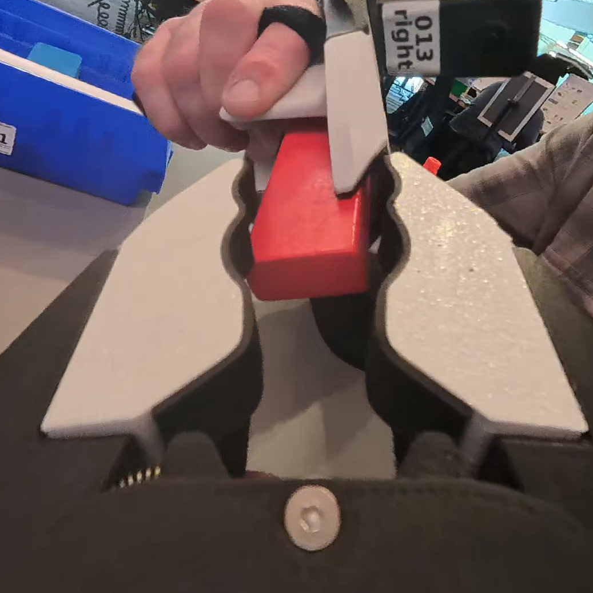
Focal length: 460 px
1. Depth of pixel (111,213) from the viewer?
44.0 centimetres.
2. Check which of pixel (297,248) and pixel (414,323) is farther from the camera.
Pixel (297,248).
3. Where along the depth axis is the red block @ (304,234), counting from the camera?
11.3 centimetres.
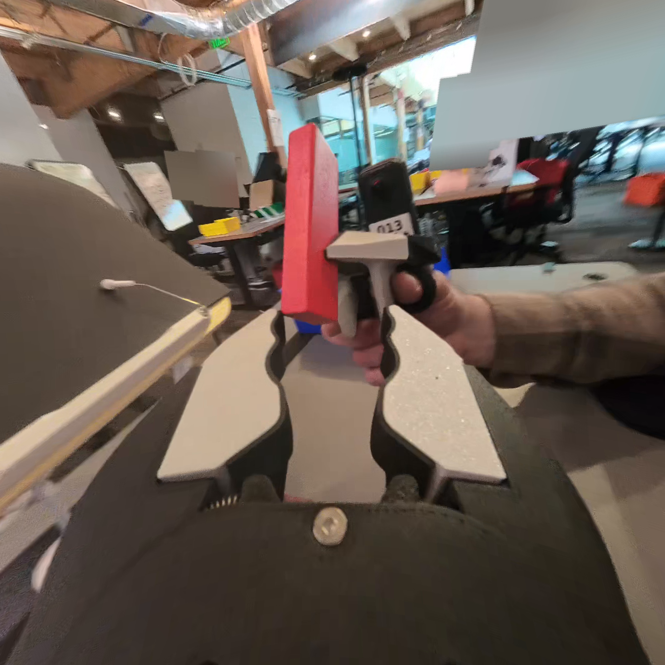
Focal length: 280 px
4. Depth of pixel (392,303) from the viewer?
18.4 centimetres.
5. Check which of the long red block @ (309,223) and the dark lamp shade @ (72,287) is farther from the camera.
The dark lamp shade.
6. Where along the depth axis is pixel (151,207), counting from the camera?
136.6 centimetres.
